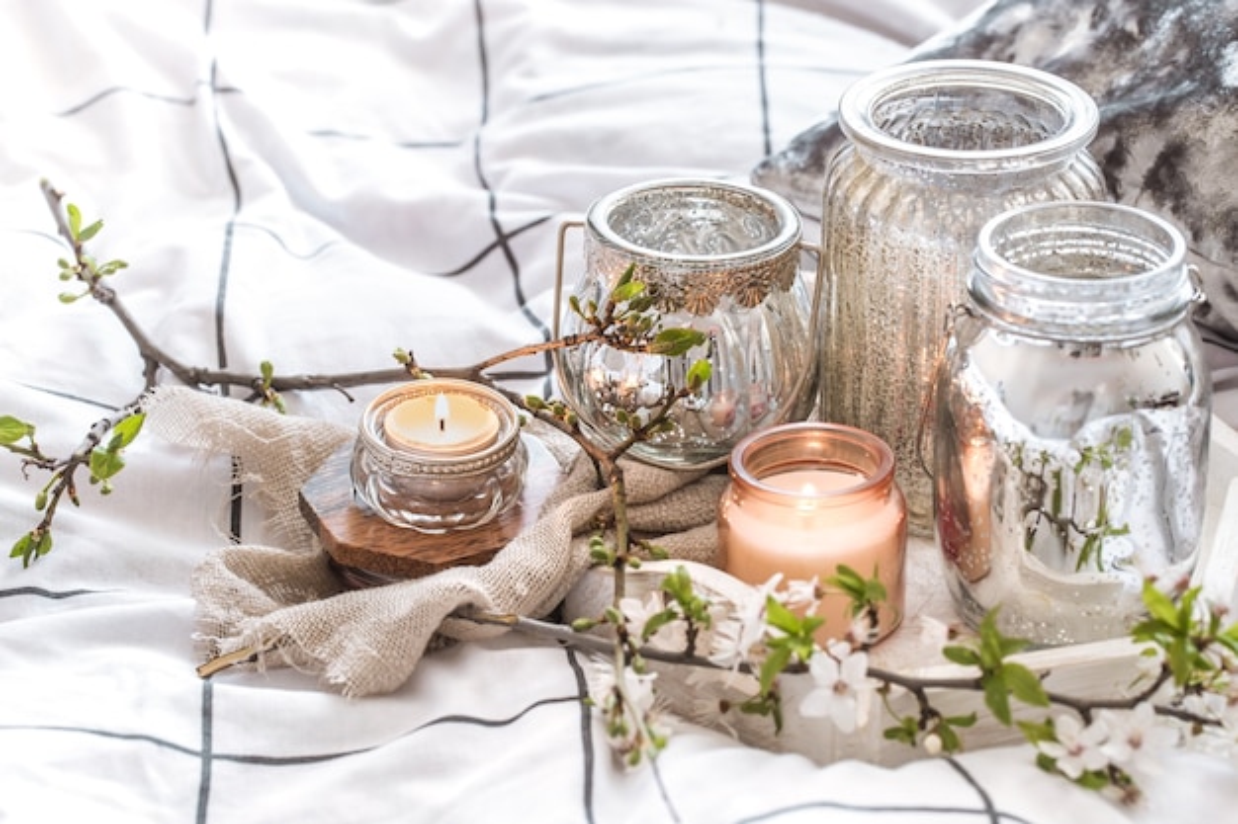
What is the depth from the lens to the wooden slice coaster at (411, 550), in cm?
103.5
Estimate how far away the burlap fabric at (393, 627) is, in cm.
103.0
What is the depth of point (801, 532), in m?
0.977
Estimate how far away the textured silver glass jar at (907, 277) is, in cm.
103.1
